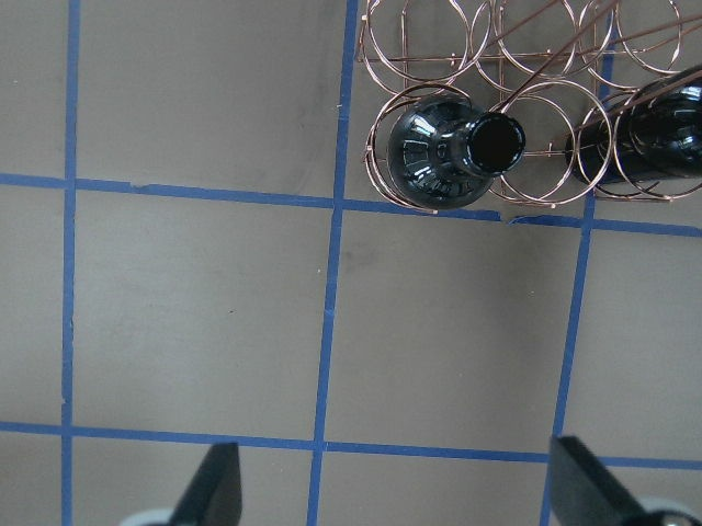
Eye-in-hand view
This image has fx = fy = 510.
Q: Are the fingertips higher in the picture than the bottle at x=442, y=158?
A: no
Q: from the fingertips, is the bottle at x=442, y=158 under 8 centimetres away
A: no
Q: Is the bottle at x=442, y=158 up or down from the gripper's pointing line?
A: up
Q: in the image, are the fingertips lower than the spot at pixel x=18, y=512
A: no
